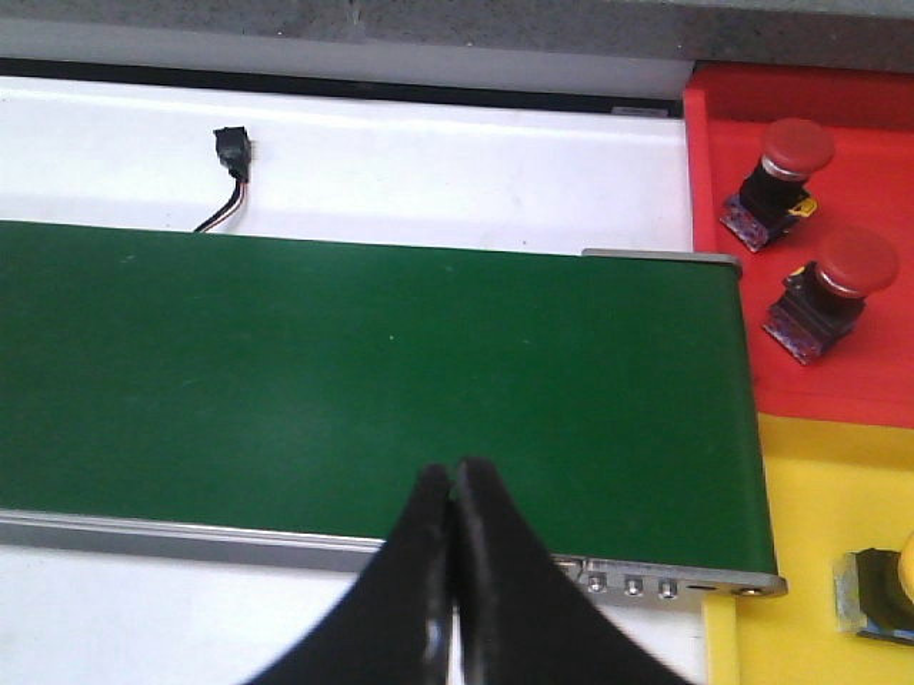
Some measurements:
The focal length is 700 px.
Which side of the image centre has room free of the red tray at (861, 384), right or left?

Left

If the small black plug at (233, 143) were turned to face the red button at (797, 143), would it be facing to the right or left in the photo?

Right

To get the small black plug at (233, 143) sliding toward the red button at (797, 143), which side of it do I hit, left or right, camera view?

Left

